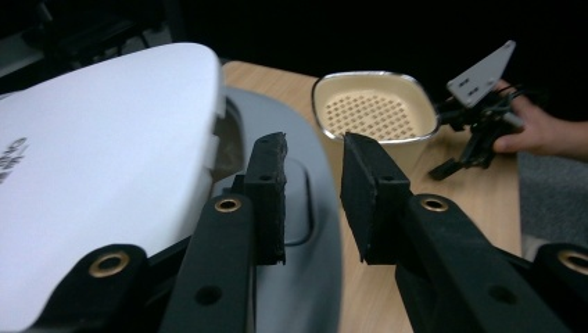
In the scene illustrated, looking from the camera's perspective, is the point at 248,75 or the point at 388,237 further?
the point at 248,75

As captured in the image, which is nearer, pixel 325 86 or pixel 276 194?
pixel 276 194

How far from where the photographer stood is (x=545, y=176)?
51.74 inches

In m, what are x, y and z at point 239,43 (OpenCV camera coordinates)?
(-0.189, -0.422, 1.031)

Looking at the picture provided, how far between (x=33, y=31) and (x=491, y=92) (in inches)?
73.35

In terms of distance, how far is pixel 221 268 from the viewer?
0.184ft

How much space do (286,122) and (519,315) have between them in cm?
11.6

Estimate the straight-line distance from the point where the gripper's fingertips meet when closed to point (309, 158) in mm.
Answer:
17

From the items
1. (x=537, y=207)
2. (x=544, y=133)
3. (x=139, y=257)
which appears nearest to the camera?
(x=139, y=257)

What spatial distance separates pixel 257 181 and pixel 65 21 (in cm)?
202.6

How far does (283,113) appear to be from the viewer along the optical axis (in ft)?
0.49

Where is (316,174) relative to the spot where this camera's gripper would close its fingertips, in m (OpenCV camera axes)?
(-0.001, 0.001, 0.010)

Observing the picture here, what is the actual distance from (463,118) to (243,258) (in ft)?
1.51

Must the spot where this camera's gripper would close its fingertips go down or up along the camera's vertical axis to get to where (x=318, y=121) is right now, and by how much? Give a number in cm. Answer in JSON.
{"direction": "up", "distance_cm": 5.3}

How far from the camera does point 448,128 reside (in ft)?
1.72

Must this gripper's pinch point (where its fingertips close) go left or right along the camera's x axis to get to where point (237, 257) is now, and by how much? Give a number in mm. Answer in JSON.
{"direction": "left", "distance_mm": 21}

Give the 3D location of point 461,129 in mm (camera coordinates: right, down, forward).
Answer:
(252, -56, 453)

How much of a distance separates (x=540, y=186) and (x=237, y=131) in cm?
157.1

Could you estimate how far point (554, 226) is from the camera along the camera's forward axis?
3.739 feet

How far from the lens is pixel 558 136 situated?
0.39 m

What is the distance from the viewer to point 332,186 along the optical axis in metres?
0.12

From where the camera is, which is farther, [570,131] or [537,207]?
[537,207]

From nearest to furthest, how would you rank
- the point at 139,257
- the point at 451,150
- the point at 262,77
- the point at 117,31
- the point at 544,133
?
1. the point at 139,257
2. the point at 544,133
3. the point at 451,150
4. the point at 262,77
5. the point at 117,31

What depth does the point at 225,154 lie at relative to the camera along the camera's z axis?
4.76 inches

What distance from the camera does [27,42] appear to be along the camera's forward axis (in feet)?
4.82

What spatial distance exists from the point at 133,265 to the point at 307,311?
0.05 m

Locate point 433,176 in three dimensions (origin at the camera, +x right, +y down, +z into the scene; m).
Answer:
(0.201, 0.015, 0.433)
